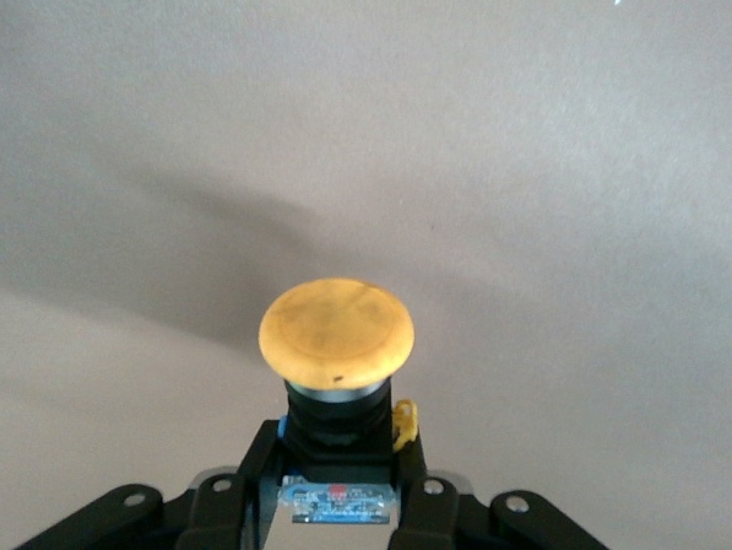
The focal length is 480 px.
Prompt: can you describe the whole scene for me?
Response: black gripper parts with silver screws come in from the bottom edge, with a small blue circuit board between them. a yellow rounded disc sits on top of a black piece in the middle. the rest is a plain greyish surface with a shadow on it.

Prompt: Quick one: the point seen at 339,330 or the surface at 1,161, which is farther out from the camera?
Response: The surface at 1,161

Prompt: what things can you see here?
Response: yellow round-topped piece, black gripper parts, blue circuit board, pale surface

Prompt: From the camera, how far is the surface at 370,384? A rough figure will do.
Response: About 119 mm

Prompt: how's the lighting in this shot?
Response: it's fairly dim and uneven, with a soft dark shadow stretching off to the left.

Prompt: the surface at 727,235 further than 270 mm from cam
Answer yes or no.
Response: No

